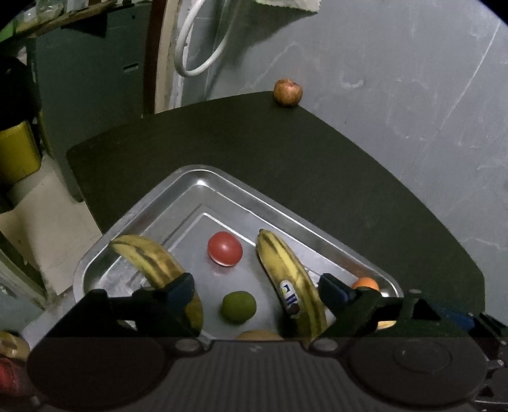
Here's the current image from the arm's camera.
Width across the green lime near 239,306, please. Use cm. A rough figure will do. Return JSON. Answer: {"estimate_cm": 3}
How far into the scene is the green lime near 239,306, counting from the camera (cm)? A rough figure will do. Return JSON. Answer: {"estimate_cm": 18}
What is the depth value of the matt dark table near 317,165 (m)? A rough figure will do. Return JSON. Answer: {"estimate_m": 0.37}
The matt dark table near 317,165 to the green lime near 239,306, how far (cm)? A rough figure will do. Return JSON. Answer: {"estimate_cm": 27}
